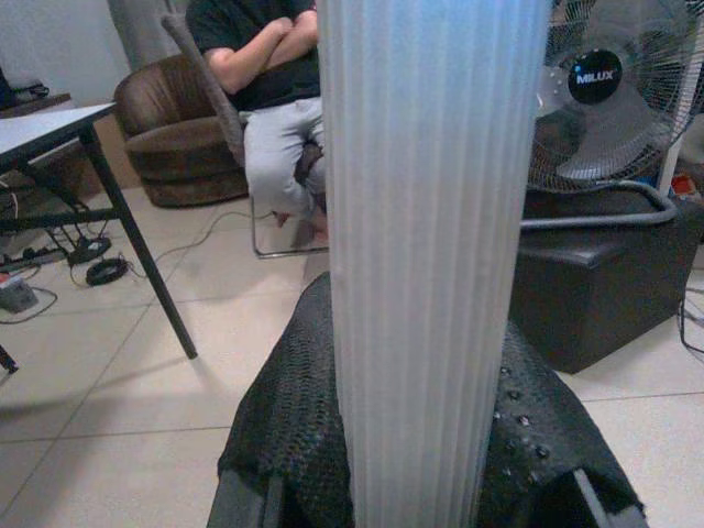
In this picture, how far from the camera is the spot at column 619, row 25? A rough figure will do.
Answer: 32 inches
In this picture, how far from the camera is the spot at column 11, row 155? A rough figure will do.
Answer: 29 inches
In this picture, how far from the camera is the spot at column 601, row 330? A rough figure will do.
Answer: 38 inches
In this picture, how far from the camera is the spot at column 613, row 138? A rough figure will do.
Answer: 36 inches
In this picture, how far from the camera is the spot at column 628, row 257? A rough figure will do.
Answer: 35 inches
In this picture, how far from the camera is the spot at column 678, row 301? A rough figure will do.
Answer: 43 inches
